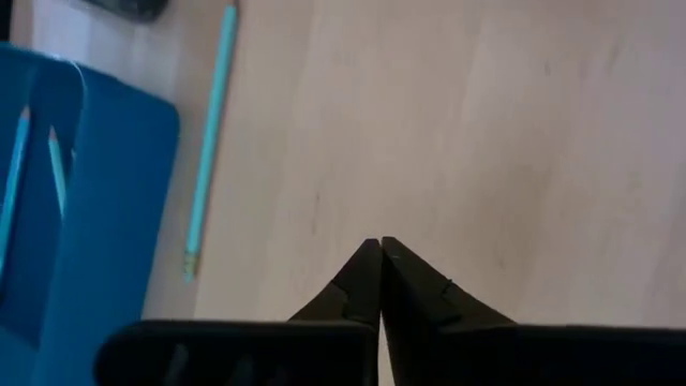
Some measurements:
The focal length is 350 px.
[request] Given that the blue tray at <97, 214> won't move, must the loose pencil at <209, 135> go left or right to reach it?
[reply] left
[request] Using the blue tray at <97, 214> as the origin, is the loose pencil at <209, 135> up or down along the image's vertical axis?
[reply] up
